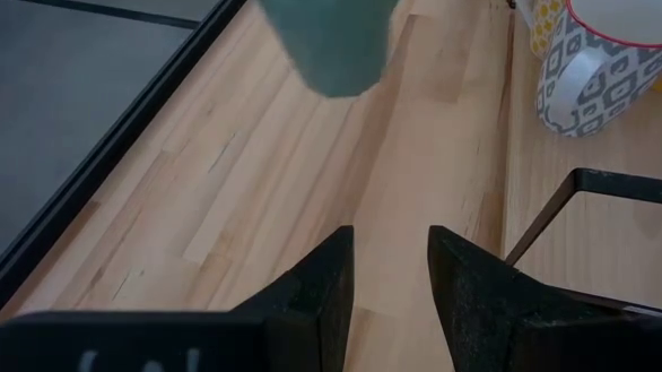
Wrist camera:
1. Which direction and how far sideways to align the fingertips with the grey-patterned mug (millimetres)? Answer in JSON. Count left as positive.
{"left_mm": -153}
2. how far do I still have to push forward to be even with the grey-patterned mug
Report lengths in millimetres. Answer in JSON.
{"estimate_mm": 154}
